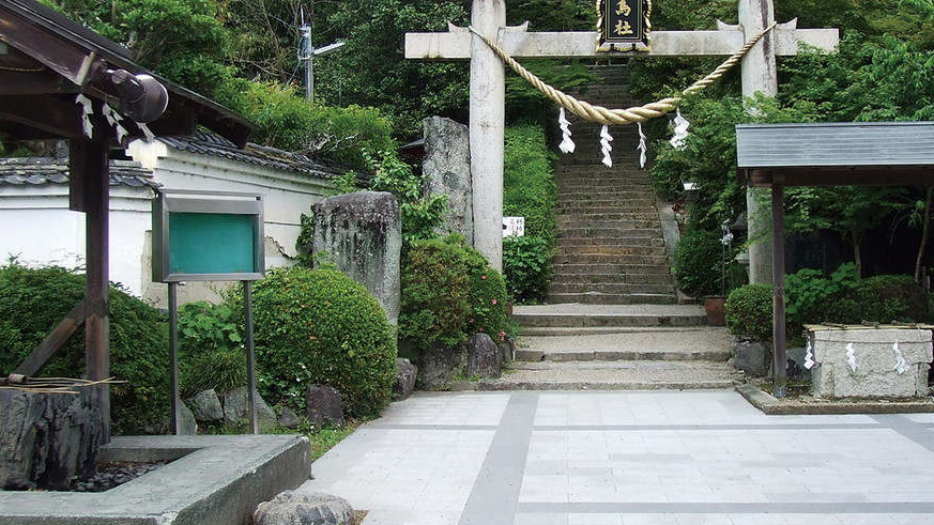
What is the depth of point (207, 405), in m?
7.484
